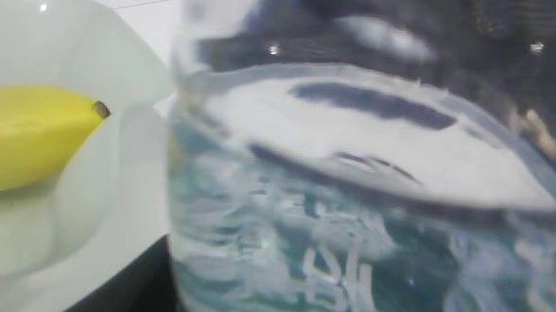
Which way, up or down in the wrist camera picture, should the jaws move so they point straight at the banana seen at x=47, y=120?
Up
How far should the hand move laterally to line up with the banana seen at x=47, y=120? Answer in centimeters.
8.8 cm left
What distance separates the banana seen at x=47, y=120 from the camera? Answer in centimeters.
15.7 cm
